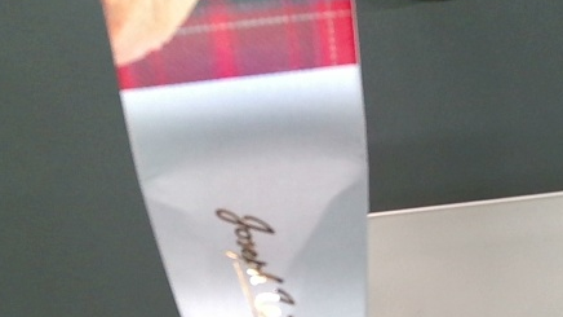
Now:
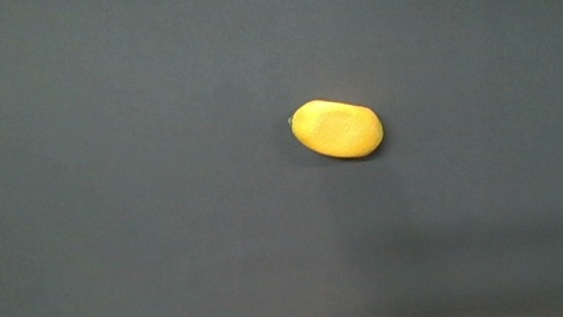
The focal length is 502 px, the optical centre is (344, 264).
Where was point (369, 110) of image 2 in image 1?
out of view
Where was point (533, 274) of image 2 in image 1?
out of view
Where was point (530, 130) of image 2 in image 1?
out of view
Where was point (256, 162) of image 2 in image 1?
hidden
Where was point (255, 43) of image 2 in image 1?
out of view
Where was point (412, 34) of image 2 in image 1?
out of view
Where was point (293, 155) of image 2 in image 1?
out of view
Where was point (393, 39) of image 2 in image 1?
out of view
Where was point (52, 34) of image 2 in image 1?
out of view
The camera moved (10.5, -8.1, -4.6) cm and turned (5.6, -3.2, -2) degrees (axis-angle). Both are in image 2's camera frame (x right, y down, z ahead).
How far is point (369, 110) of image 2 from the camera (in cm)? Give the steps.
Match in image 1: out of view, so can't triangulate
Estimated depth ≈ 45.7 cm
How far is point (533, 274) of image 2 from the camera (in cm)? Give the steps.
Match in image 1: out of view, so can't triangulate
Estimated depth ≈ 51.6 cm
